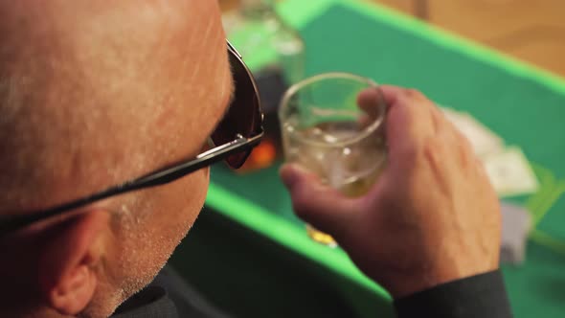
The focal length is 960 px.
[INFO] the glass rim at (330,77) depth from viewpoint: 66.8 centimetres
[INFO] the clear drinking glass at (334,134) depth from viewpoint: 67.0 centimetres
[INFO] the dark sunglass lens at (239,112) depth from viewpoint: 51.8 centimetres
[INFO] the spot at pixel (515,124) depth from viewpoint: 76.3 centimetres
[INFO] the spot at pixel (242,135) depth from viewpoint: 51.2 centimetres
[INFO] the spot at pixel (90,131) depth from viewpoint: 44.6 centimetres
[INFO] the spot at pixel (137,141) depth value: 46.1 centimetres
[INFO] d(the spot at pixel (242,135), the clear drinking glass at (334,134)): 16.8 centimetres
